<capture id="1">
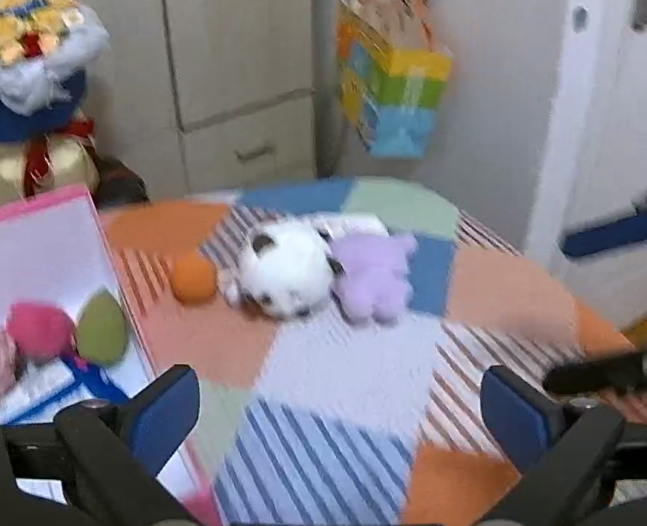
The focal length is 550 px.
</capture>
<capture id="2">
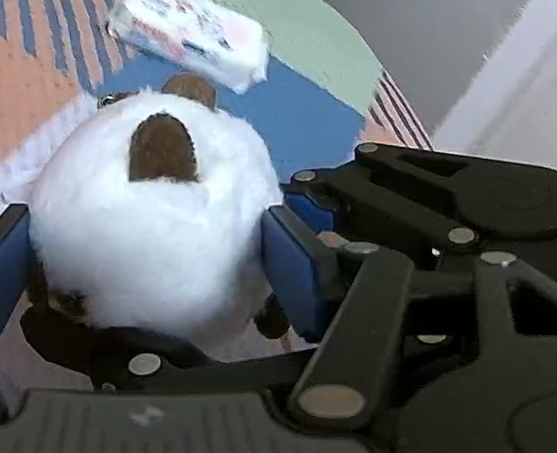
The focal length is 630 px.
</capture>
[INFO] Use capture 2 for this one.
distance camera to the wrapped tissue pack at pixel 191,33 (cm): 30.6
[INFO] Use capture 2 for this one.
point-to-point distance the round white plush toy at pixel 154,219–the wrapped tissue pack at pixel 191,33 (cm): 19.2
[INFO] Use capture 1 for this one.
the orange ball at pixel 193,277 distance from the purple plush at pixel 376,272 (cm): 15.0
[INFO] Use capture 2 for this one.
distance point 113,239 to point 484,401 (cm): 9.6
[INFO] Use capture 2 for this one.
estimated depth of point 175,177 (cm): 14.6
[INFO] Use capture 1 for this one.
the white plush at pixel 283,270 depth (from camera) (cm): 40.6
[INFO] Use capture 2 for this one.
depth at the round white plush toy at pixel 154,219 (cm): 14.1
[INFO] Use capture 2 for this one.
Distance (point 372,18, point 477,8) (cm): 16.7
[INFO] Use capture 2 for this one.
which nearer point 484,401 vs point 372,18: point 484,401
